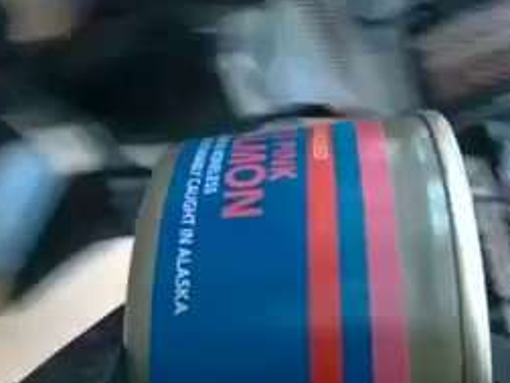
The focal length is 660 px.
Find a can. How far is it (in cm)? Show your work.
Pixel: (306, 321)
Edge pixels: (130, 360), (487, 351)
Apparent size = √((487 − 130)² + (360 − 351)²) = 357 px
Physical size ≈ 4.3 cm
Depth = focal length × physical size ÷ apparent size = 660 × 4.3 ÷ 357 = 7.9 cm
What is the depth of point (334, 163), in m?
0.092
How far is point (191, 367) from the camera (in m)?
0.082
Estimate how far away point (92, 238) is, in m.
0.295
